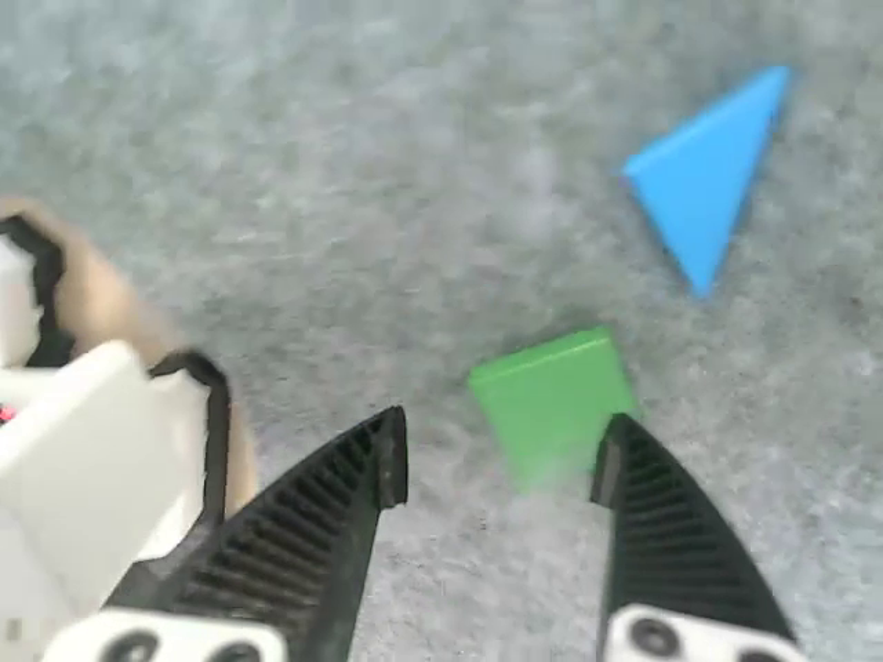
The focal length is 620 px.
the green square located at (549, 396) width (real): 35 mm
nearer item, the blue triangle located at (691, 178) vs the green square located at (549, 396): the blue triangle
